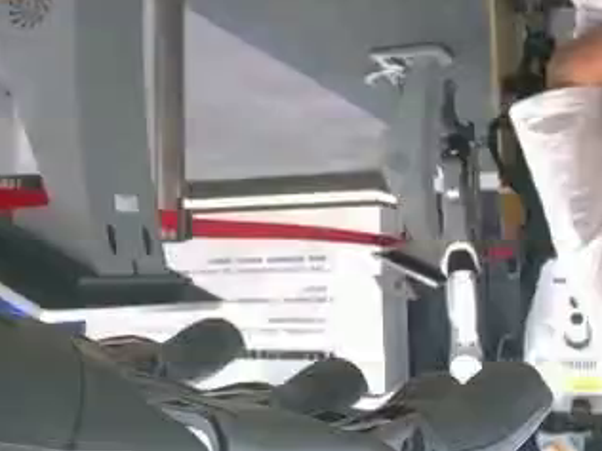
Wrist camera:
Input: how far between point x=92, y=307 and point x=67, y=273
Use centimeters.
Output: About 8.9 centimeters apart.
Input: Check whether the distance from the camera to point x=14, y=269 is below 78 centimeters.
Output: no
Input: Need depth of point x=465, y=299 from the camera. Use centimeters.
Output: I'd estimate 210.1 centimeters.
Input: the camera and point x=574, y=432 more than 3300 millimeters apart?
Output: no
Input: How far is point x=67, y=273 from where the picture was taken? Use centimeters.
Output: Around 130.4 centimeters.
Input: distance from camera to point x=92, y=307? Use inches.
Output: About 49.2 inches from the camera.
